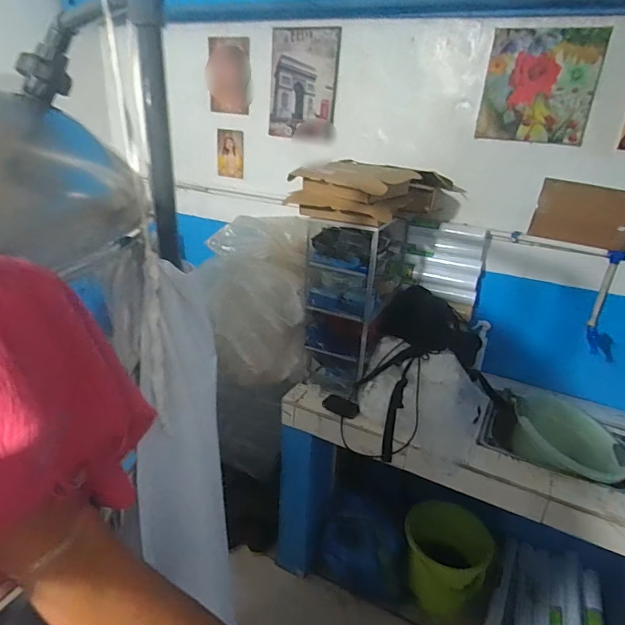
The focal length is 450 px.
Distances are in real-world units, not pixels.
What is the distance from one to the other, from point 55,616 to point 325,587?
1777mm

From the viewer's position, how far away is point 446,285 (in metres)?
1.828

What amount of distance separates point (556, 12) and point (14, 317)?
1733 mm

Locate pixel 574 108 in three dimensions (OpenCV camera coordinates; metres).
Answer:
(0.869, -0.676, 1.479)

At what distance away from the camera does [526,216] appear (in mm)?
1651

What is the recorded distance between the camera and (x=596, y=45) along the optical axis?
55.22 inches

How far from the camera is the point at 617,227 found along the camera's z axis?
60.42 inches

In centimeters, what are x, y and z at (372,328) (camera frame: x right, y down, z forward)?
(22.6, 6.1, 167.4)

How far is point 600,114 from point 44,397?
5.808 feet

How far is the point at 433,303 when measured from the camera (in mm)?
1647

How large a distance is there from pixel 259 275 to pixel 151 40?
4.210 feet

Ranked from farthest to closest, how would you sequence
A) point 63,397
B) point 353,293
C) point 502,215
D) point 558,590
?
point 558,590 → point 502,215 → point 353,293 → point 63,397

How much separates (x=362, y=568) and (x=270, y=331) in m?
1.046

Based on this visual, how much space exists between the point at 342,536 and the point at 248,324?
0.986 meters

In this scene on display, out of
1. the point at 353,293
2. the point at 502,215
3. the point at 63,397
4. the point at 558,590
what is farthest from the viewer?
the point at 558,590

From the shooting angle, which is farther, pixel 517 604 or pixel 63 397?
pixel 517 604

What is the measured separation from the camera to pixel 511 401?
179.9 cm

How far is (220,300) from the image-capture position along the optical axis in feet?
5.333

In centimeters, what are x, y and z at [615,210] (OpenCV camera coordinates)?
(103.3, -35.0, 152.4)

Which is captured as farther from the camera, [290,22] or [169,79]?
[169,79]

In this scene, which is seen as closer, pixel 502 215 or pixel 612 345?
pixel 502 215

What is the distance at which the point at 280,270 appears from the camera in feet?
5.346

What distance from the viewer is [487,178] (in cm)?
167.2
